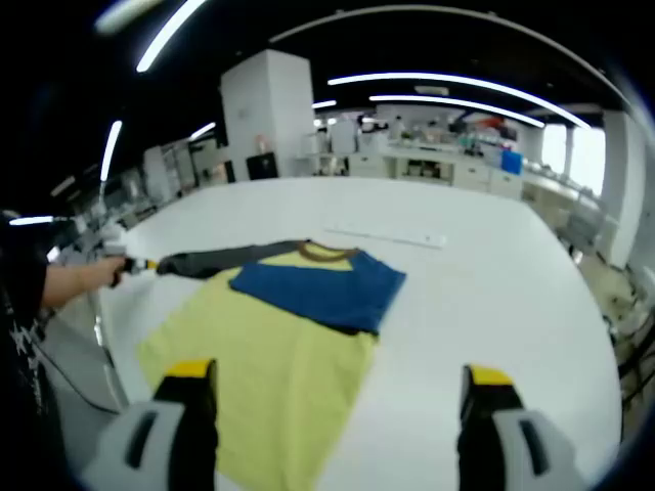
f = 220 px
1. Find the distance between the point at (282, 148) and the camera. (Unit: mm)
2566
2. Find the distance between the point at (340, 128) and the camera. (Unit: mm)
2152
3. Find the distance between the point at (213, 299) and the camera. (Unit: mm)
358
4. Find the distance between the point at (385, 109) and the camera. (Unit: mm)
5285
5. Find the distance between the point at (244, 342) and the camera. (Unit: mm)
276
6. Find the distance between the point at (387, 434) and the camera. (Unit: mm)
162
